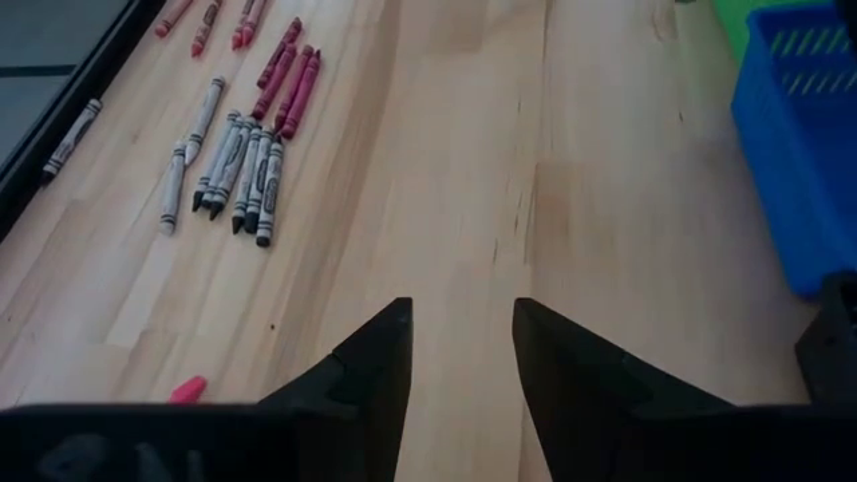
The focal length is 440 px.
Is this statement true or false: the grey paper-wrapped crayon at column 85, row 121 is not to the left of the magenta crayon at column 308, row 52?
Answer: false
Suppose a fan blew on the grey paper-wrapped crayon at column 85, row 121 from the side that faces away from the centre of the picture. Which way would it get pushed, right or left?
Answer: right
